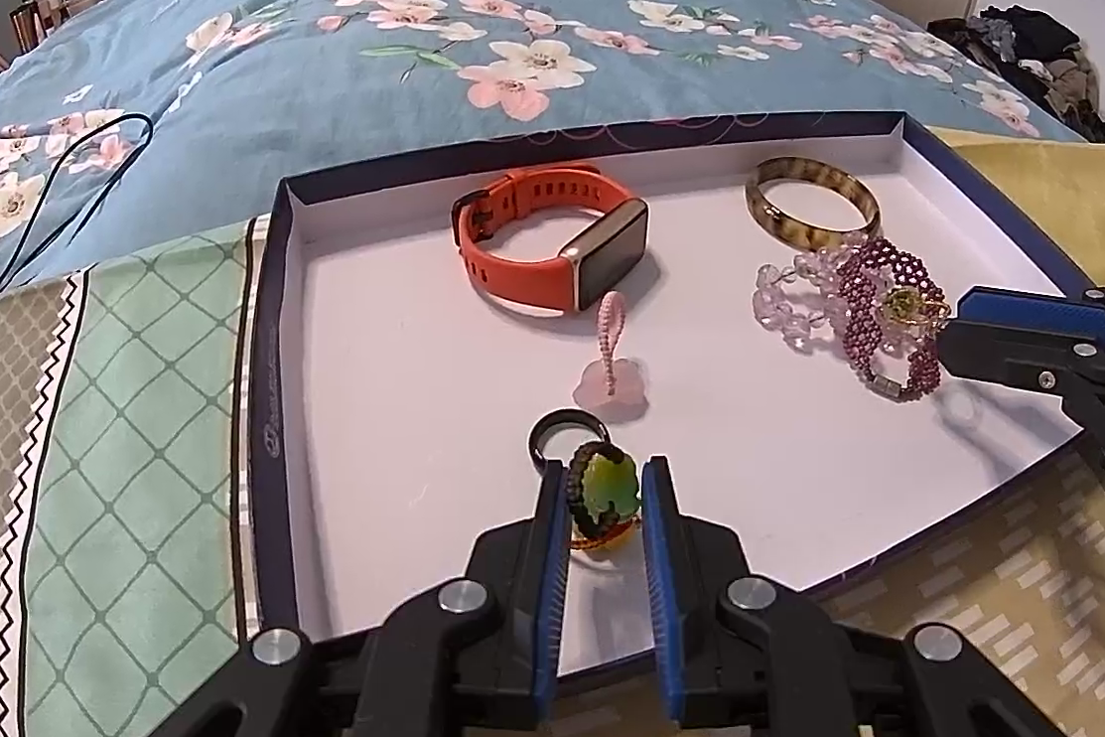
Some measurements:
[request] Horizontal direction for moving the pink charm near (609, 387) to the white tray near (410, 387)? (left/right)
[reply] left
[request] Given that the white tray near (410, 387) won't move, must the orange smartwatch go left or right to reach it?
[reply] left
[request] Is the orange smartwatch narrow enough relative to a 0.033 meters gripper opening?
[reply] no
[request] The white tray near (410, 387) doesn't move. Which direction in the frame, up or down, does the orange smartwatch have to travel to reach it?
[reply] down
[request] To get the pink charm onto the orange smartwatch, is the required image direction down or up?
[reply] up
